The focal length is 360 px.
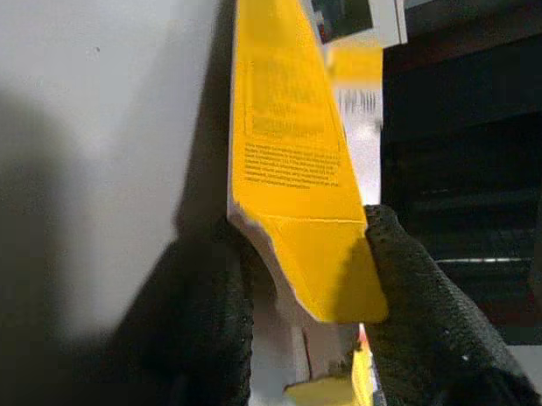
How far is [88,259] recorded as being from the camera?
2.66 inches

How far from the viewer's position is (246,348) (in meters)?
0.066

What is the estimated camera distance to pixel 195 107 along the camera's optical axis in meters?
0.110

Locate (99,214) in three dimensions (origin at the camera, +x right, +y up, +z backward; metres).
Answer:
(-0.034, -0.002, -0.071)

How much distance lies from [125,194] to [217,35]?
3.18 inches

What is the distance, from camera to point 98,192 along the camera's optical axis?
0.072 meters

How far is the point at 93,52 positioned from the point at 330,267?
69mm

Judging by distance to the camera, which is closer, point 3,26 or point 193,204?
point 3,26

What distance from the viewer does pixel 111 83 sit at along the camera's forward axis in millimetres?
79

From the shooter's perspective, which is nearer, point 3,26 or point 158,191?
point 3,26

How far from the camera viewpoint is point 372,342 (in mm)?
78

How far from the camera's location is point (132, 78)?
0.085m

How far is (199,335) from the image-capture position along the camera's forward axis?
6.1cm

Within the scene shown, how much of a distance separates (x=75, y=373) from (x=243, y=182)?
5.2 cm

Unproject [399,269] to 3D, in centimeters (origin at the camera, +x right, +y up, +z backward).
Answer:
(2.6, -1.4, -7.2)

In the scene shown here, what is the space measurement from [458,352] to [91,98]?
3.31 inches

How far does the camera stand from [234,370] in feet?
0.203

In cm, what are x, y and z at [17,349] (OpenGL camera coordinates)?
(-3.9, -2.3, -5.5)

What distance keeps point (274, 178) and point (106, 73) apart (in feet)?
0.151

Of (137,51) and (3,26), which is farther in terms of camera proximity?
(137,51)

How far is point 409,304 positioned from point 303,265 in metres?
0.022
